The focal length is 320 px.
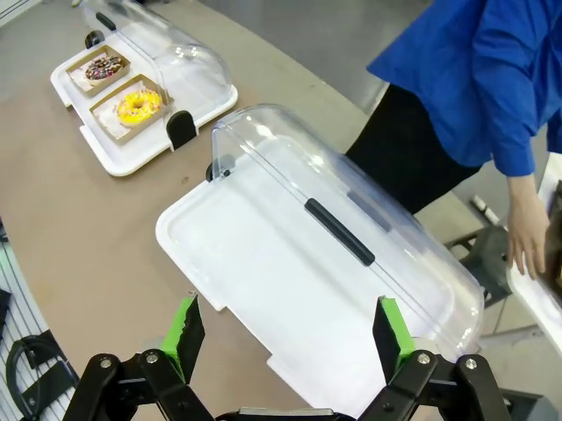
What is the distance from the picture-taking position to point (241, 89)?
0.662 meters

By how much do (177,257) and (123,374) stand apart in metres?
0.395

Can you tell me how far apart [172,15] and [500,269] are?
2782mm

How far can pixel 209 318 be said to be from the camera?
458 mm

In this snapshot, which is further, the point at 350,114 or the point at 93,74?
the point at 350,114

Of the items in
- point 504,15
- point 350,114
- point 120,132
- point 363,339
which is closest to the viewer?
point 504,15

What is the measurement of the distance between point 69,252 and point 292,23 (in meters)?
2.194

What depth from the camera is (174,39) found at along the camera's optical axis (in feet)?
1.495

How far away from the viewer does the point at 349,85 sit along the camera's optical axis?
5.910 feet

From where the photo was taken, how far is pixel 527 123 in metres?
0.350

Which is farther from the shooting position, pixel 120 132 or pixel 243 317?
pixel 120 132

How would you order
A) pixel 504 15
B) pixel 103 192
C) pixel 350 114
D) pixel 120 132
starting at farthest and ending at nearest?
pixel 350 114 → pixel 120 132 → pixel 103 192 → pixel 504 15

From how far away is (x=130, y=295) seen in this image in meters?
0.455

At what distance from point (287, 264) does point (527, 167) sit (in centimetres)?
41.9

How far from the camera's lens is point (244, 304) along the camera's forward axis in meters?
0.466

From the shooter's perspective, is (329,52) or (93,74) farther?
(329,52)

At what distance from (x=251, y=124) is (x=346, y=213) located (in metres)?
0.163

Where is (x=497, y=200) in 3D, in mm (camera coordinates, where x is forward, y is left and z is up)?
(1830, -1479, 117)

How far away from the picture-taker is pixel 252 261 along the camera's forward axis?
496 millimetres

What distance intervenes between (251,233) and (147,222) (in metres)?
0.181

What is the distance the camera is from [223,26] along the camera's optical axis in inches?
80.94

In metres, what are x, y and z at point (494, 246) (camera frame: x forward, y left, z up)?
(1.180, -0.940, -0.126)

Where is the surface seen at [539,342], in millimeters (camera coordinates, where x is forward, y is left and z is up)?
(1363, -1571, -762)
